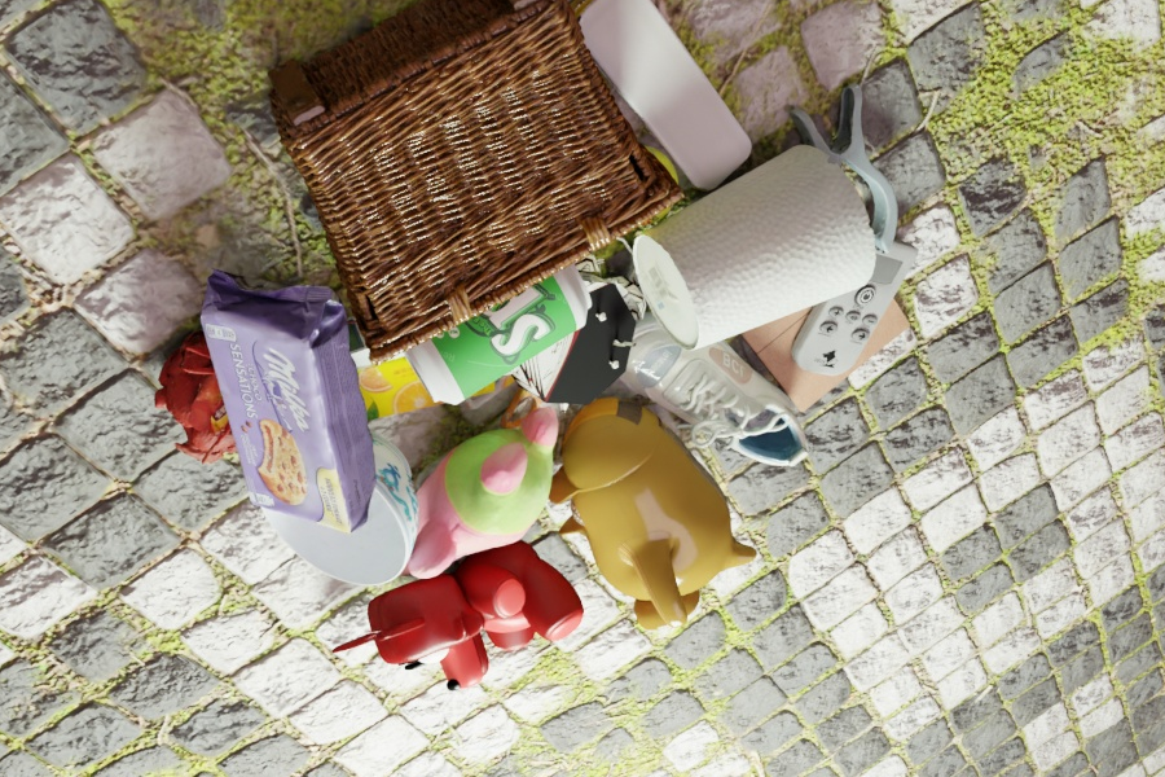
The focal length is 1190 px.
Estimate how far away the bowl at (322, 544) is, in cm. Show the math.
Edges: (279, 537), (405, 459)
Actual span across the view ~ 12.3 cm
Apparent span = sqrt((405 - 279)**2 + (537 - 459)**2) = 148 px
Depth = focal length * actual span / apparent span = 1190 * 12.3 / 148 = 98.9 cm
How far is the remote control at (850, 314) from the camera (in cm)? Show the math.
Edges: (891, 242), (816, 374)
Actual span across the view ~ 14.6 cm
Apparent span = sqrt((891 - 816)**2 + (374 - 242)**2) = 152 px
Depth = focal length * actual span / apparent span = 1190 * 14.6 / 152 = 114.3 cm
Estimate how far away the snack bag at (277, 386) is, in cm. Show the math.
Edges: (292, 286), (344, 531)
Actual span across the view ~ 17.7 cm
Apparent span = sqrt((344 - 292)**2 + (531 - 286)**2) = 250 px
Depth = focal length * actual span / apparent span = 1190 * 17.7 / 250 = 84.3 cm
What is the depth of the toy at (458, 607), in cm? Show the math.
Edges: (334, 651), (545, 562)
Actual span across the view ~ 21.2 cm
Apparent span = sqrt((545 - 334)**2 + (651 - 562)**2) = 229 px
Depth = focal length * actual span / apparent span = 1190 * 21.2 / 229 = 110.2 cm
